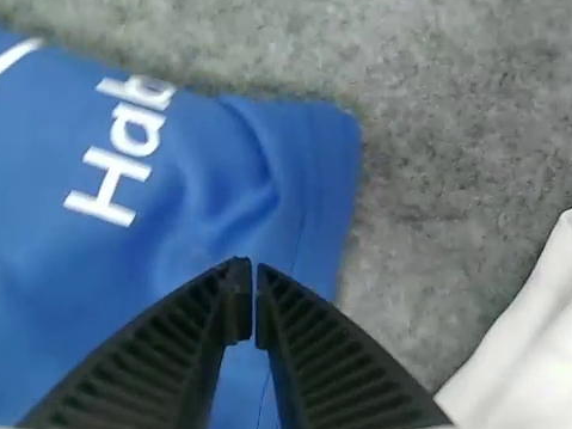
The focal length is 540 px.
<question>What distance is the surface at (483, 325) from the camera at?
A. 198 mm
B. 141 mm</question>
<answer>A. 198 mm</answer>
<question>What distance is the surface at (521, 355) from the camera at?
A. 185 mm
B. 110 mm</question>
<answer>A. 185 mm</answer>
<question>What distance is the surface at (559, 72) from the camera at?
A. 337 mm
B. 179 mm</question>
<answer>B. 179 mm</answer>
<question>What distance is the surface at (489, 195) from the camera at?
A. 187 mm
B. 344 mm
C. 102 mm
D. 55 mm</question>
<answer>A. 187 mm</answer>
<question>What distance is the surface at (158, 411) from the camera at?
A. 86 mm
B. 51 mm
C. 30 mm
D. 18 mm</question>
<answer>A. 86 mm</answer>
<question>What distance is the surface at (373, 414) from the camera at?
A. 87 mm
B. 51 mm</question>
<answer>A. 87 mm</answer>
